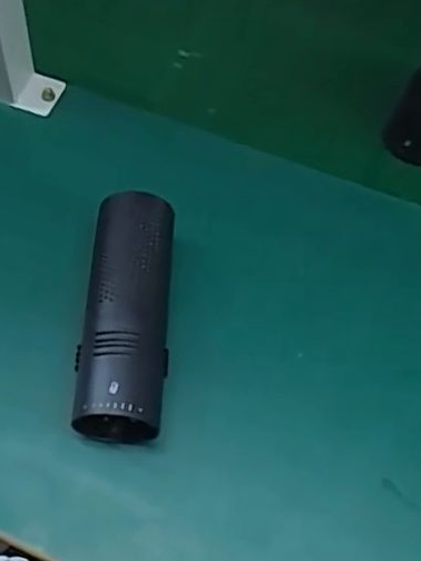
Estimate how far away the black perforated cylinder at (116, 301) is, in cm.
46.0
